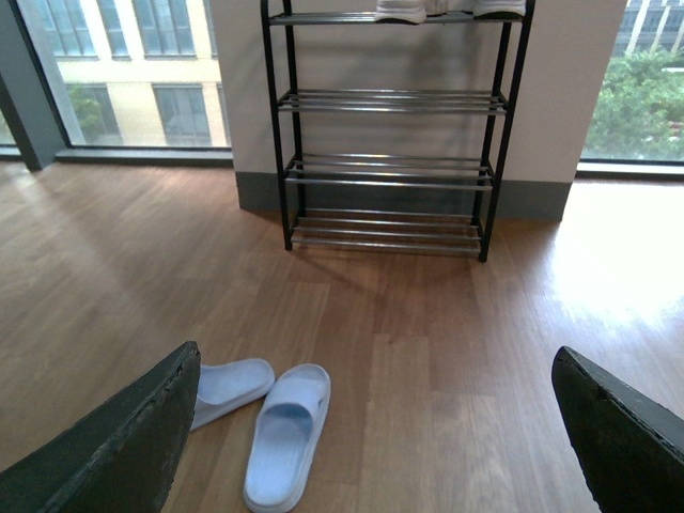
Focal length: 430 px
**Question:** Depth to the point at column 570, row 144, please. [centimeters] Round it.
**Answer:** 111cm

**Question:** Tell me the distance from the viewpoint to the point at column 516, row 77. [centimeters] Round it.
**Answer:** 82cm

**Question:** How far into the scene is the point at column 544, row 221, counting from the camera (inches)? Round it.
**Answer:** 49in

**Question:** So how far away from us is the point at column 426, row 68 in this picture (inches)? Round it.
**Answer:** 41in

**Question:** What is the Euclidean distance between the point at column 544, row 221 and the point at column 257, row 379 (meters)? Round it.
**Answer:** 0.96m

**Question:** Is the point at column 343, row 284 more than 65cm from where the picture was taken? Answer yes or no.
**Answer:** yes

